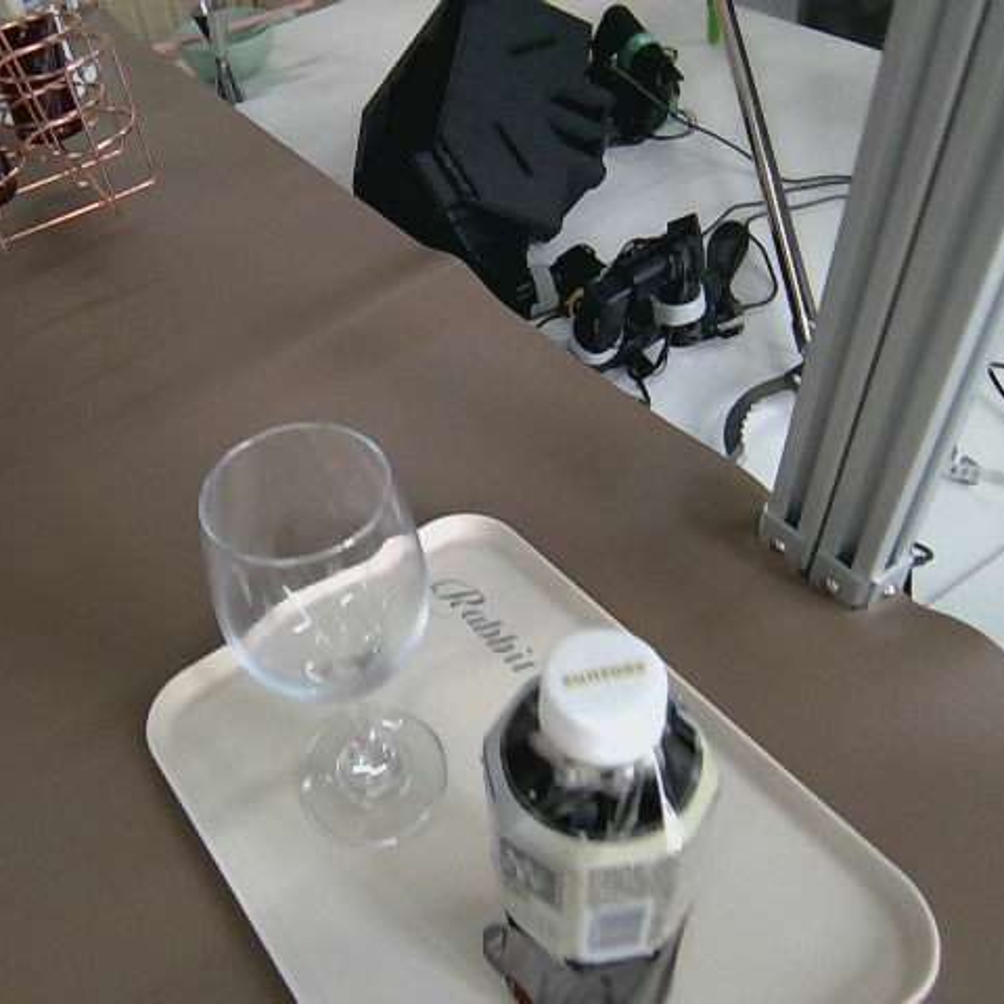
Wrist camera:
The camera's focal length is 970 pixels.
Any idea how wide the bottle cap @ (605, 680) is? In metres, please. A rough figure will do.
0.03 m.
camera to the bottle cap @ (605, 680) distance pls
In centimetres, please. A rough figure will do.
27 cm.
